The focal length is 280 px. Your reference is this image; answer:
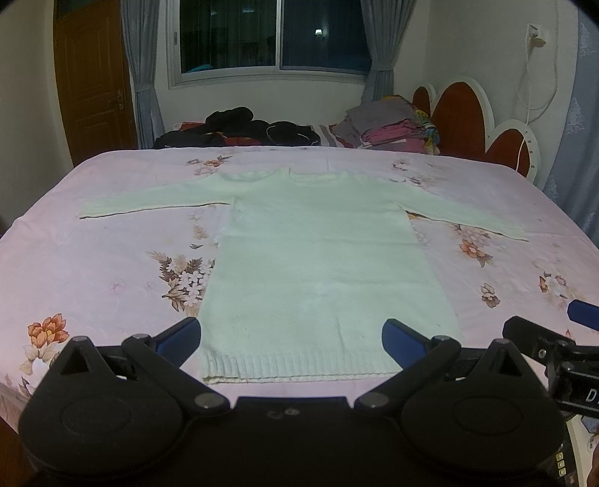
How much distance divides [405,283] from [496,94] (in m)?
1.531

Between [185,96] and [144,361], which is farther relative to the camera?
[185,96]

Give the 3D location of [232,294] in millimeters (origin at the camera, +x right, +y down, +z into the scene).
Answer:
(-90, 56, 398)

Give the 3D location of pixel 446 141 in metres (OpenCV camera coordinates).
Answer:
(1.038, -0.784, 1.590)

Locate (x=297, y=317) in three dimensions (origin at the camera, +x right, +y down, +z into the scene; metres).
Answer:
(0.004, 0.083, 0.372)

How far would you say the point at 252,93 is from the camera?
199.0 centimetres

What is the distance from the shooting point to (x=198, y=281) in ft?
1.370

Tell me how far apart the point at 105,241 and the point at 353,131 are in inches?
69.14

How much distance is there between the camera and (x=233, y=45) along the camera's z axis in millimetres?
1751

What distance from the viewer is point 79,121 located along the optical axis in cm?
179.6

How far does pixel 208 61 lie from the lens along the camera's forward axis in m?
1.813

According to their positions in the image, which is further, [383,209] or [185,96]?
[185,96]

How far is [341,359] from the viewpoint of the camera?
32.4 cm

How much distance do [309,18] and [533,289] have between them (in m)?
2.360

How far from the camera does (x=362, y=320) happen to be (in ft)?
1.217

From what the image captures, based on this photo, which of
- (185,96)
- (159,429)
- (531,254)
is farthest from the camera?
(185,96)

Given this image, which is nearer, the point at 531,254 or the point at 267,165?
the point at 531,254

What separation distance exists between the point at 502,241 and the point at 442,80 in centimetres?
179.6

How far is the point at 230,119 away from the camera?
5.412 feet

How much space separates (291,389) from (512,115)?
164.5 centimetres

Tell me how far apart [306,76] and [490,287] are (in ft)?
7.078

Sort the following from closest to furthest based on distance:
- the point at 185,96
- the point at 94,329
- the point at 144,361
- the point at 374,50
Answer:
the point at 144,361
the point at 94,329
the point at 374,50
the point at 185,96

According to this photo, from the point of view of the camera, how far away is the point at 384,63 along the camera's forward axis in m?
1.790
